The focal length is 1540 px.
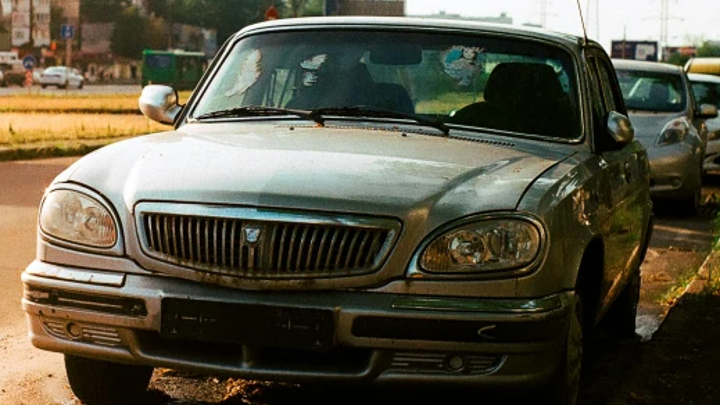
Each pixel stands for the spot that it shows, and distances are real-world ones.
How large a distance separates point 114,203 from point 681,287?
18.6 ft

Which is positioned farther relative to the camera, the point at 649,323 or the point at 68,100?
the point at 68,100

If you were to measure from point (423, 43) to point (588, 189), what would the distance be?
981mm

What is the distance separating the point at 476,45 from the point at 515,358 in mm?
1824

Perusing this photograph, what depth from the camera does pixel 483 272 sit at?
505 centimetres

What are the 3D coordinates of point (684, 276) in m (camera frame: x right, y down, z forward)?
(2.26, 0.52, 10.83)

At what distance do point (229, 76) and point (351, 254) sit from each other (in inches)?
73.8

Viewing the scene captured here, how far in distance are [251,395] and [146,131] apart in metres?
25.9

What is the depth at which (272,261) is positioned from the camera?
4965 millimetres

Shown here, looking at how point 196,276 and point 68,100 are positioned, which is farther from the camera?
point 68,100

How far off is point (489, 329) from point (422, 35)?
6.07 feet

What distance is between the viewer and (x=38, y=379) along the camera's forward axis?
6.55 metres

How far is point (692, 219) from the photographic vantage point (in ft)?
52.1

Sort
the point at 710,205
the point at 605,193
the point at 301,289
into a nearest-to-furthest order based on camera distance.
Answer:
the point at 301,289 → the point at 605,193 → the point at 710,205

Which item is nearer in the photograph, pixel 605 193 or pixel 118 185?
pixel 118 185

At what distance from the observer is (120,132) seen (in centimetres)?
2953

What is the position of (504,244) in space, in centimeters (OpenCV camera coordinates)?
(47, 14, 509)

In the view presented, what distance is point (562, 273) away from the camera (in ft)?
17.4

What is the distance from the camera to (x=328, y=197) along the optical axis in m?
5.00

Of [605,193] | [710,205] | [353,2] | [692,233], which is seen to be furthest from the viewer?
[353,2]

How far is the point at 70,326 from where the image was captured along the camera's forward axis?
5314 mm

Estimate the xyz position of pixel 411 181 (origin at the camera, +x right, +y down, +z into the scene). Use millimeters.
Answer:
(173, -73, 5196)

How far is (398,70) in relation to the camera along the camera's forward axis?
632cm
